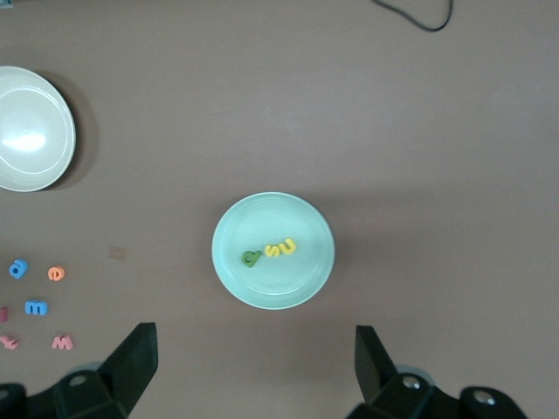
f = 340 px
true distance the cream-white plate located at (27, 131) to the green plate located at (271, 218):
439 mm
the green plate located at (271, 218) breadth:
201 mm
